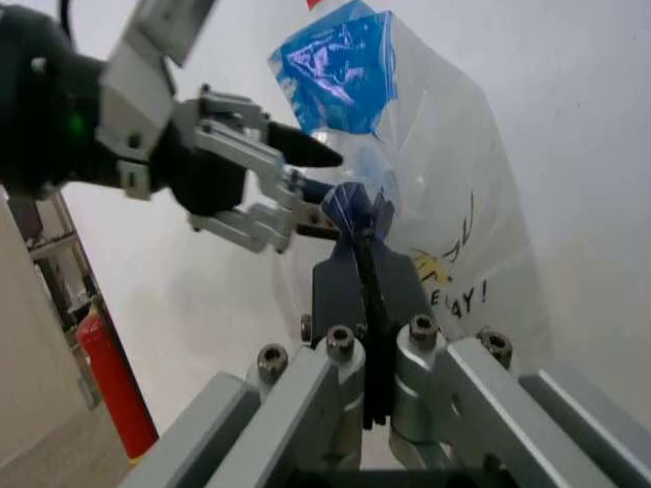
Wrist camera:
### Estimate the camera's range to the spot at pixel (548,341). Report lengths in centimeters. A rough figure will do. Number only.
43

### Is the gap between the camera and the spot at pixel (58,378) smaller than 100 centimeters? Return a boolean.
false

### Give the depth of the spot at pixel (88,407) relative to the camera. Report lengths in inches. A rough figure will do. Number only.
70

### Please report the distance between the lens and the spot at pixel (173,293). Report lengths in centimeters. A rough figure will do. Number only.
74

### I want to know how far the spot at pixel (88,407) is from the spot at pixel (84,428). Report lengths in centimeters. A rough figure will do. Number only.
25

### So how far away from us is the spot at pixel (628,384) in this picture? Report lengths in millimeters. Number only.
403

